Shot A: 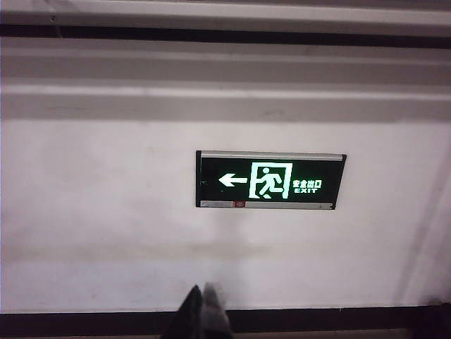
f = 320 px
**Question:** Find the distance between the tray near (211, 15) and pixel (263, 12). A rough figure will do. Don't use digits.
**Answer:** fifty-nine millimetres

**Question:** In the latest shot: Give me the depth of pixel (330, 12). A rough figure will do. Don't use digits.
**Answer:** three hundred fifty-eight millimetres

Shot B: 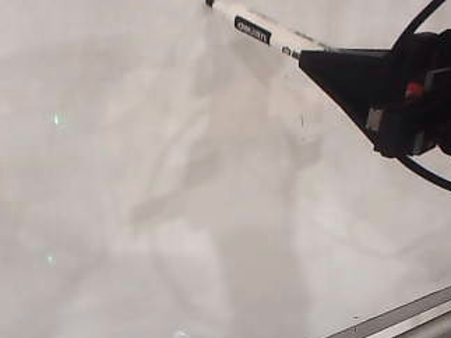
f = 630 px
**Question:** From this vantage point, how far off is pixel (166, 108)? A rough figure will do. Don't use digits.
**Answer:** four hundred eight millimetres

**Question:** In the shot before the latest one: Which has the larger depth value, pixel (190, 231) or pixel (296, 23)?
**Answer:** pixel (190, 231)

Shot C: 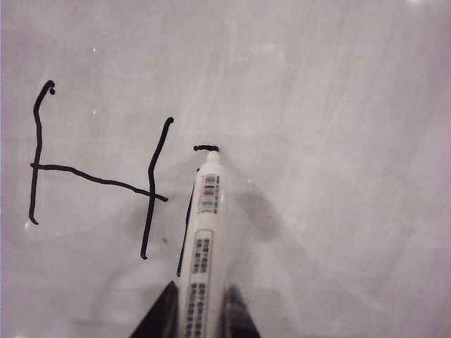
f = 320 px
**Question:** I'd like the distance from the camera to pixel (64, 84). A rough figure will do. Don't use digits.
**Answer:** one hundred sixty-two millimetres

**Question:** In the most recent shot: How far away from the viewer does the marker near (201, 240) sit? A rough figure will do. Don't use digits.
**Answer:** one hundred six millimetres

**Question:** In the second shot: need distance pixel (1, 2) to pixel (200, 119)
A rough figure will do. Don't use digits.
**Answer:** one hundred fifty-one millimetres

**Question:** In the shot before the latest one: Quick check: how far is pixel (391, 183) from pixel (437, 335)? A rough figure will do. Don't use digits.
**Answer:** two hundred six millimetres

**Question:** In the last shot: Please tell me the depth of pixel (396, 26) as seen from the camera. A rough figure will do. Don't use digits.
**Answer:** one hundred forty-four millimetres

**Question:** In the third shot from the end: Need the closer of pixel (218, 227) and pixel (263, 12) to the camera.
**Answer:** pixel (263, 12)

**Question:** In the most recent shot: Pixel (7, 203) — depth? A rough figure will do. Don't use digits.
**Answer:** one hundred eighty-six millimetres

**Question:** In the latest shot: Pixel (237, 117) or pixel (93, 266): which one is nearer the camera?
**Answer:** pixel (237, 117)

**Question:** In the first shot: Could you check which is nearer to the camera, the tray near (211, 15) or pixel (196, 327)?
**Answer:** pixel (196, 327)

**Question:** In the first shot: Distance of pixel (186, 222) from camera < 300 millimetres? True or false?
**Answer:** false

